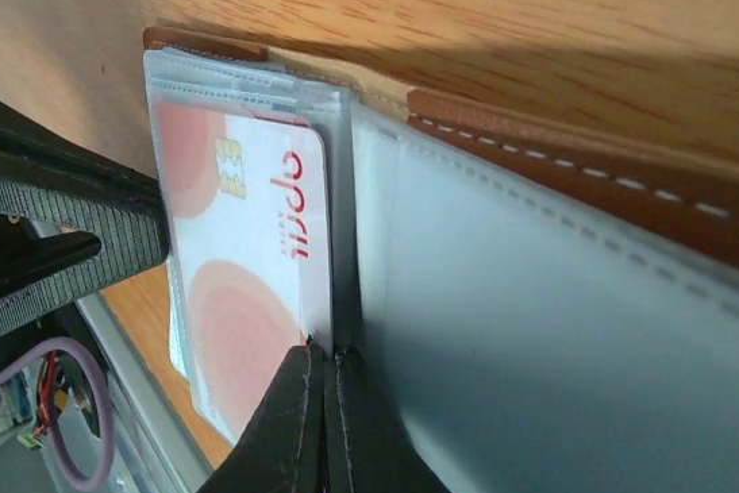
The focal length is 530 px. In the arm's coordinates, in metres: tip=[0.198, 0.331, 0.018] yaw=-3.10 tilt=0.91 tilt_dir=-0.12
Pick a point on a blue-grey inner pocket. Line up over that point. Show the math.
Blue-grey inner pocket: pixel (541, 311)
Going straight down, the gripper lands at: (323, 373)
Offset right in the image ≈ 0.034 m
Offset up in the image ≈ 0.028 m
Image right, in the arm's axes = (cos(yaw), sin(yaw)) = (cos(-3.10), sin(-3.10)) = (-0.999, -0.042)
Image up, in the arm's axes = (-sin(yaw), cos(yaw)) = (0.042, -0.999)
Move = offset right × image right + offset up × image up = 0.034 × (-0.999, -0.042) + 0.028 × (0.042, -0.999) = (-0.033, -0.029) m
Target = tip + move = (0.198, 0.331) + (-0.033, -0.029) = (0.165, 0.302) m
Length of the move = √((-0.033)² + (-0.029)²) = 0.044 m
Lined up before moving (within 0.02 m)? 0.044 ≥ 0.02, so no
